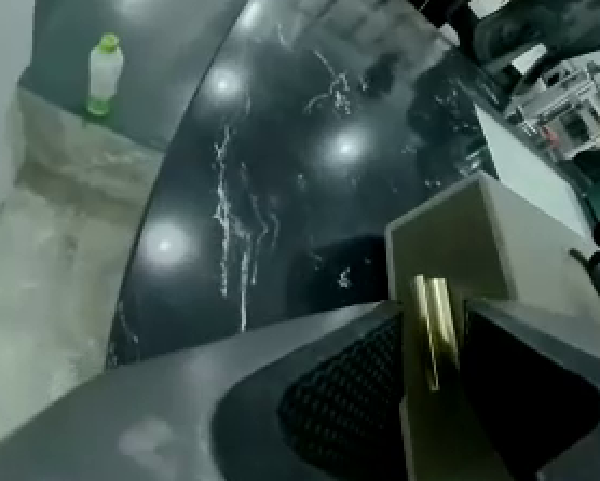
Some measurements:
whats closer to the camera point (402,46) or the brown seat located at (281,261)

no brown seat in this image

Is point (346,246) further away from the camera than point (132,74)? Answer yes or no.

no

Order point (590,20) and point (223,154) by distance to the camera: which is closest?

point (223,154)

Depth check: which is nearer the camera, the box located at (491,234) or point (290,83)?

the box located at (491,234)

